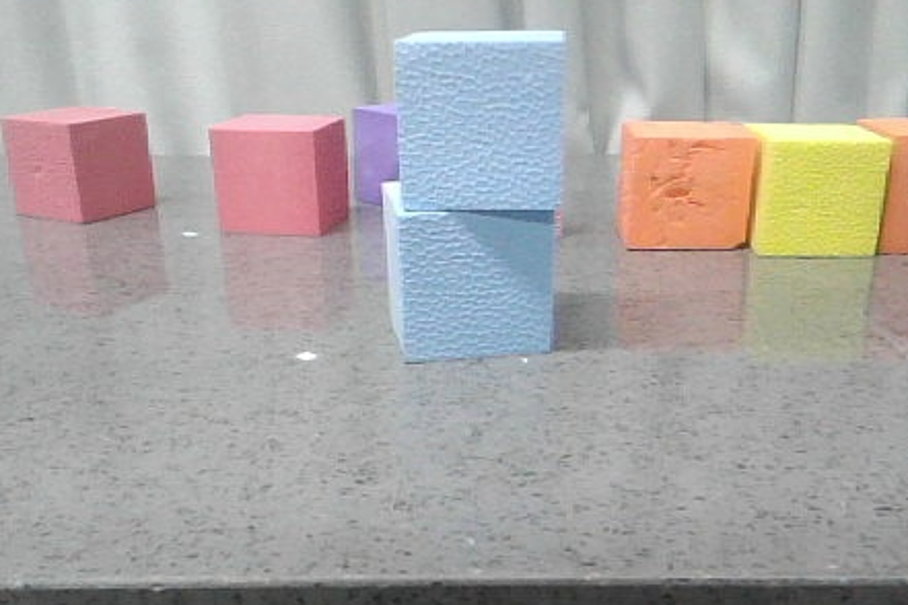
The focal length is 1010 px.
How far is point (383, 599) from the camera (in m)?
0.257
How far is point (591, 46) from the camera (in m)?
0.844
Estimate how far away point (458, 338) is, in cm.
39.3
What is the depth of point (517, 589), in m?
0.256
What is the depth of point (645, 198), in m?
0.534
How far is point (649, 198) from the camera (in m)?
0.534
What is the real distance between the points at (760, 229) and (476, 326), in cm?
21.2
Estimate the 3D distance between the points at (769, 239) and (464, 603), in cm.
34.2
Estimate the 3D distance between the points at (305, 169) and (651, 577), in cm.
38.9
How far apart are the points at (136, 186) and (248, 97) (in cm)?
22.3
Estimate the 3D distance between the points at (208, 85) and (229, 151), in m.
0.313
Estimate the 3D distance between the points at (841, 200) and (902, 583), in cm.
31.8
